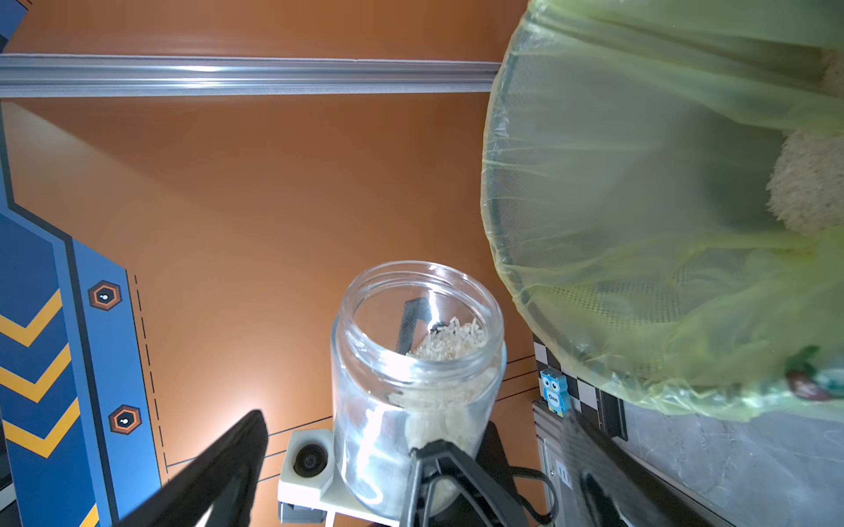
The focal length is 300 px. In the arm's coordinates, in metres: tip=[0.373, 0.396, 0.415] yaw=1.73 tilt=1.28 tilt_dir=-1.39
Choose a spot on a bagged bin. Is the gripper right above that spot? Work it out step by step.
Bagged bin: pixel (666, 288)
Spot straight below the gripper: (756, 326)
Gap right in the image ≈ -0.080 m
Gap up in the image ≈ -0.045 m (measured in the arm's xy plane; from this camera angle, the point appears above the landing spot)
Image right, in the arm's axes = (cos(yaw), sin(yaw)) = (cos(1.73), sin(1.73)) = (-0.159, 0.987)
Image up, in the arm's axes = (-sin(yaw), cos(yaw)) = (-0.987, -0.159)
Move = gap right × image right + gap up × image up = -0.080 × (-0.159, 0.987) + (-0.045) × (-0.987, -0.159) = (0.057, -0.072) m
Target = tip + move = (0.373, 0.396) + (0.057, -0.072) = (0.430, 0.324) m
Distance to move = √(0.057² + (-0.072)²) = 0.092 m
Lined up (within 0.02 m)? 0.092 ≥ 0.02, so no
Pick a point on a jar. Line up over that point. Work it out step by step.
Jar: pixel (405, 401)
Spot straight below the gripper: (756, 326)
Gap right in the image ≈ -0.025 m
Gap up in the image ≈ -0.020 m
Image right, in the arm's axes = (cos(yaw), sin(yaw)) = (cos(1.73), sin(1.73)) = (-0.159, 0.987)
Image up, in the arm's axes = (-sin(yaw), cos(yaw)) = (-0.987, -0.159)
Move = gap right × image right + gap up × image up = -0.025 × (-0.159, 0.987) + (-0.020) × (-0.987, -0.159) = (0.024, -0.021) m
Target = tip + move = (0.373, 0.396) + (0.024, -0.021) = (0.397, 0.375) m
Distance to move = √(0.024² + (-0.021)²) = 0.032 m
Lined up before the move (within 0.02 m)? 0.032 ≥ 0.02, so no
